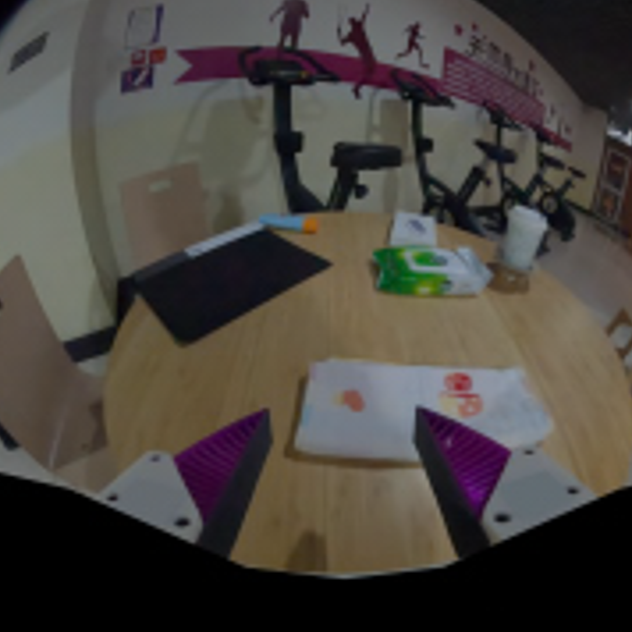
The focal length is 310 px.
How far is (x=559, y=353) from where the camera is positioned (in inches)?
15.69

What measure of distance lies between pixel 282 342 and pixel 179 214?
1088 millimetres

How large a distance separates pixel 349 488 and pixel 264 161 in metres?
2.051

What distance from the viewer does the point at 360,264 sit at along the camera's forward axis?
0.600m

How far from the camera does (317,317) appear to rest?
468mm

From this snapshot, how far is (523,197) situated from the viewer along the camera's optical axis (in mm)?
2464

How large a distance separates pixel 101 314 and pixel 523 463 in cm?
176.8

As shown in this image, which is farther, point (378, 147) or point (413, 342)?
point (378, 147)

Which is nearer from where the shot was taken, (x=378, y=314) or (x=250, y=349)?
(x=250, y=349)

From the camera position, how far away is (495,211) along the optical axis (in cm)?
318.4

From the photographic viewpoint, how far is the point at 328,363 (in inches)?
14.67

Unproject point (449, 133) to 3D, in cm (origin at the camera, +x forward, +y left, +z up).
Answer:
(244.2, -126.8, 177.9)

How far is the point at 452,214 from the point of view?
1955 mm

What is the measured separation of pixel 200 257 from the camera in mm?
576

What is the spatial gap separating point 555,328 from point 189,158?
1.972 meters

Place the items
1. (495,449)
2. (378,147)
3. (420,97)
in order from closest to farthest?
(495,449) < (378,147) < (420,97)

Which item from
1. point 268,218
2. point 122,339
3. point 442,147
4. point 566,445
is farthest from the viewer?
point 442,147

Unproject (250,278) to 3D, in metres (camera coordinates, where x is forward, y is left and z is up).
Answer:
(0.538, 0.116, 0.065)

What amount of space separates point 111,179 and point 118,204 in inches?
6.87

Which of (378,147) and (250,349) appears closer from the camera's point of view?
(250,349)

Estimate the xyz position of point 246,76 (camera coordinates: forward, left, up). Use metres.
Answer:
(1.148, 0.373, 1.151)

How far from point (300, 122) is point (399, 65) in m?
1.016

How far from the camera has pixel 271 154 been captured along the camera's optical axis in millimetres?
1881
